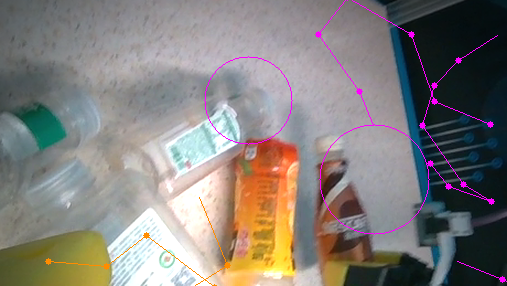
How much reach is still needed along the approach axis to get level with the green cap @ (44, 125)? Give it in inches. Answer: 6.1
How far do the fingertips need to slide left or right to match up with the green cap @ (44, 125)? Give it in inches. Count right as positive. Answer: -6.7
